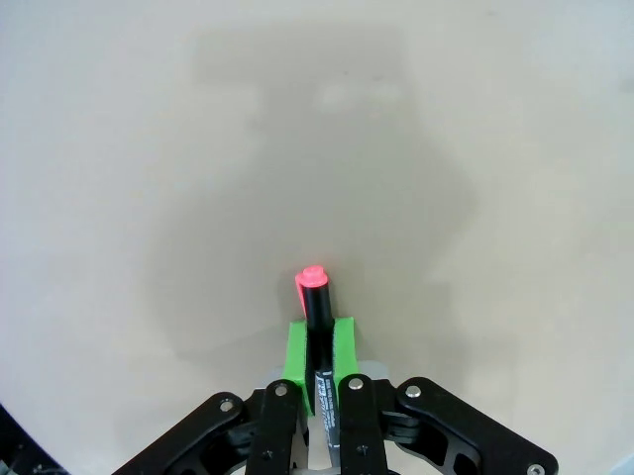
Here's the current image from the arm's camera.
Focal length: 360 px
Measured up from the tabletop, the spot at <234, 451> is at 66mm.
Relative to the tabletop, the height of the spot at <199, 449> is 74mm.
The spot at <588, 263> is 0mm above the tabletop.
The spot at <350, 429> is 70mm above the tabletop.
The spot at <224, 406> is 56mm above the tabletop.
